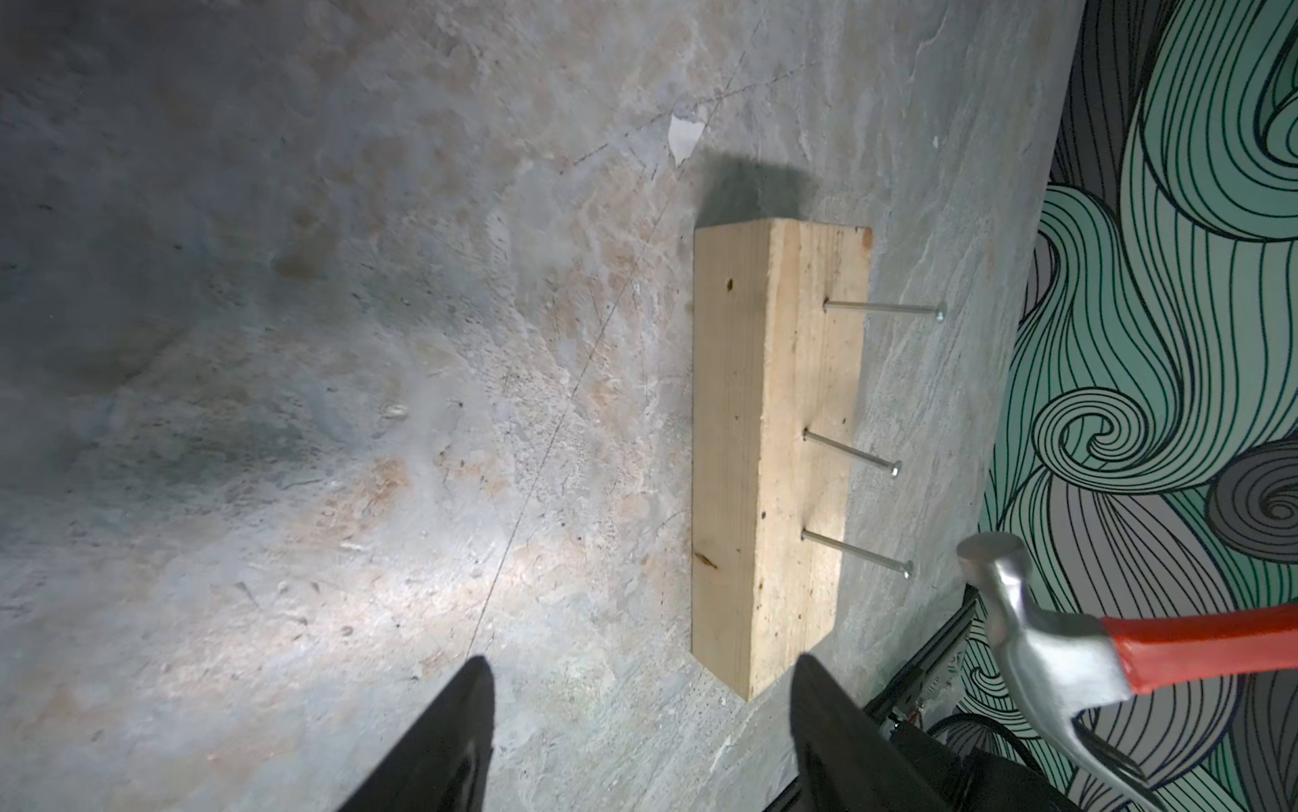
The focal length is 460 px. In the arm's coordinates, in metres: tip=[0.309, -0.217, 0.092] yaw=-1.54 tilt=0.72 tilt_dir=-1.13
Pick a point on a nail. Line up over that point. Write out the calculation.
Nail: pixel (813, 536)
Spot straight below the gripper: (490, 530)
Gap right in the picture ~ 0.136 m
Gap up in the picture ~ -0.027 m
Picture right, in the arm's axes = (cos(yaw), sin(yaw)) = (cos(-1.54), sin(-1.54)) = (0.031, -1.000)
Picture up, in the arm's axes = (-sin(yaw), cos(yaw)) = (1.000, 0.031)
Move = gap right * picture right + gap up * picture up = 0.136 * (0.031, -1.000) + (-0.027) * (1.000, 0.031) = (-0.023, -0.137) m
Target = tip + move = (0.309, -0.217) + (-0.023, -0.137) = (0.286, -0.354) m
Distance to move = sqrt((-0.023)**2 + (-0.137)**2) = 0.139 m
Lined up already (within 0.02 m)? 0.139 >= 0.02, so no
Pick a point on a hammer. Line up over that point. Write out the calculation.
Hammer: pixel (1075, 664)
Spot straight below the gripper: (490, 530)
Gap right in the picture ~ 0.169 m
Gap up in the picture ~ -0.052 m
Picture right, in the arm's axes = (cos(yaw), sin(yaw)) = (cos(-1.54), sin(-1.54)) = (0.031, -1.000)
Picture up, in the arm's axes = (-sin(yaw), cos(yaw)) = (1.000, 0.031)
Move = gap right * picture right + gap up * picture up = 0.169 * (0.031, -1.000) + (-0.052) * (1.000, 0.031) = (-0.047, -0.171) m
Target = tip + move = (0.309, -0.217) + (-0.047, -0.171) = (0.262, -0.388) m
Distance to move = sqrt((-0.047)**2 + (-0.171)**2) = 0.177 m
Lined up already (within 0.02 m)? 0.177 >= 0.02, so no
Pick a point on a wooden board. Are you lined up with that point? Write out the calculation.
Wooden board: pixel (777, 353)
Spot straight below the gripper: (490, 530)
Gap right in the picture ~ 0.104 m
Gap up in the picture ~ 0.055 m
Picture right, in the arm's axes = (cos(yaw), sin(yaw)) = (cos(-1.54), sin(-1.54)) = (0.031, -1.000)
Picture up, in the arm's axes = (-sin(yaw), cos(yaw)) = (1.000, 0.031)
Move = gap right * picture right + gap up * picture up = 0.104 * (0.031, -1.000) + 0.055 * (1.000, 0.031) = (0.058, -0.102) m
Target = tip + move = (0.309, -0.217) + (0.058, -0.102) = (0.367, -0.319) m
Distance to move = sqrt(0.058**2 + (-0.102)**2) = 0.117 m
Lined up (within 0.02 m)? 0.117 >= 0.02, so no
